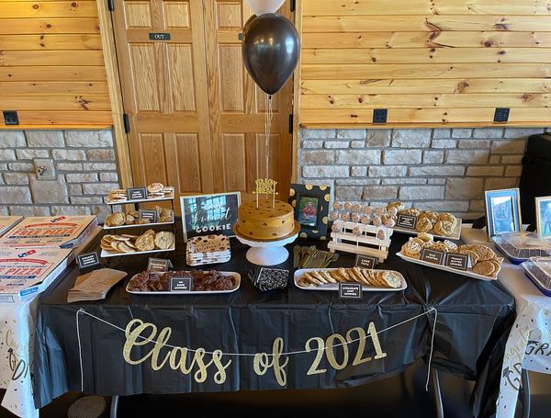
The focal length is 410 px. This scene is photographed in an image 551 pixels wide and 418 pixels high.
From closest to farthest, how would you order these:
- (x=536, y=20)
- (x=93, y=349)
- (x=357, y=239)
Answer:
(x=93, y=349) < (x=357, y=239) < (x=536, y=20)

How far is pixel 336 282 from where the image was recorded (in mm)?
1530

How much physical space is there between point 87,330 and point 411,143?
2627mm

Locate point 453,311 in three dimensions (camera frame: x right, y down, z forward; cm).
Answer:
(62, 36, 144)

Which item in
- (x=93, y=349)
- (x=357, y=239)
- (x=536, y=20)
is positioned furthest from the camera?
(x=536, y=20)

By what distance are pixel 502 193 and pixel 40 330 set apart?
193 centimetres

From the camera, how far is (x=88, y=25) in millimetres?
2988

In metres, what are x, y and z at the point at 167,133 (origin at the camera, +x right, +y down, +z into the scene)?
(-0.87, -0.61, 3.33)

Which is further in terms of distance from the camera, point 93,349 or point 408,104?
point 408,104

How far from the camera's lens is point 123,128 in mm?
3268

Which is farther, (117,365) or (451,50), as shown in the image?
(451,50)

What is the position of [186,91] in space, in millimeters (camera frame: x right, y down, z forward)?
(-692, -917, 3227)

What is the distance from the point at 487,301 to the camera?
1446 millimetres

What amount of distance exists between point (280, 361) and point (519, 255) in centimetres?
105

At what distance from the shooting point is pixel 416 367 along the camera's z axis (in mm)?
2059

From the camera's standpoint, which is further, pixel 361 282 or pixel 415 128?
pixel 415 128

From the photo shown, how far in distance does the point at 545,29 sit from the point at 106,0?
3185 millimetres

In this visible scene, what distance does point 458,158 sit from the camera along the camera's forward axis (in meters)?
3.25

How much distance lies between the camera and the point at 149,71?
3176mm

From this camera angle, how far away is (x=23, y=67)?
3.10 metres

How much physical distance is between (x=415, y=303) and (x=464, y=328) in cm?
19

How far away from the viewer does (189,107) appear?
327 cm

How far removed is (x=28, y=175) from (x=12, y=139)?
29cm
